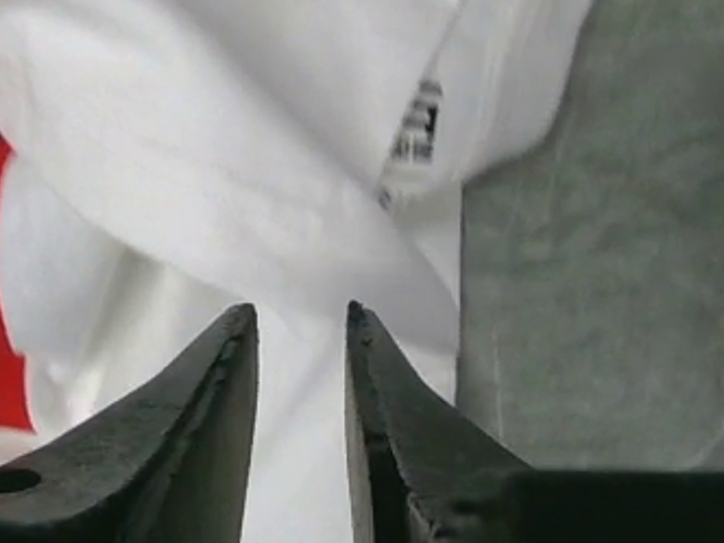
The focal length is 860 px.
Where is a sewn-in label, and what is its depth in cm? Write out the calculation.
Position in the image: (415, 121)
Edge pixels: (408, 165), (436, 80)
Size in the image = √((436 − 408)² + (165 − 80)²) = 89 px
Actual size ≈ 2.6 cm
Distance from the camera = focal length × actual size / size in the image = 860 × 2.6 / 89 = 25.1 cm
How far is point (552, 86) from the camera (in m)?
0.247
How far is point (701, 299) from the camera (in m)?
0.262
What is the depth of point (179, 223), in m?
0.206
